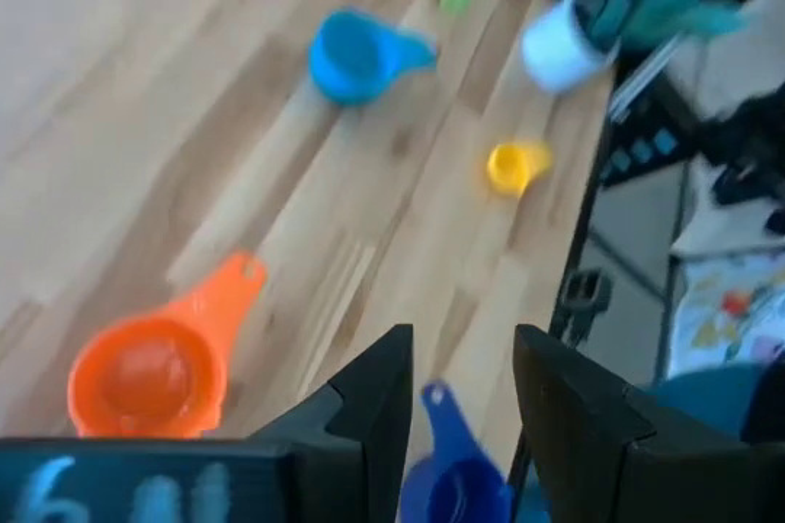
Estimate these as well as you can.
To point right at the orange measuring cup at pixel (149, 375), I need to shift 19.5 cm to the left and 11.8 cm down.
The gap from the gripper tips to the blue cup at pixel (364, 53) is around 39.2 cm.
Along the tool axis, the orange measuring cup at pixel (149, 375) sits beyond the tool tip by 16.8 cm.
The fingertips would draw level with the handle at pixel (212, 307) after a forward move of 17.6 cm.
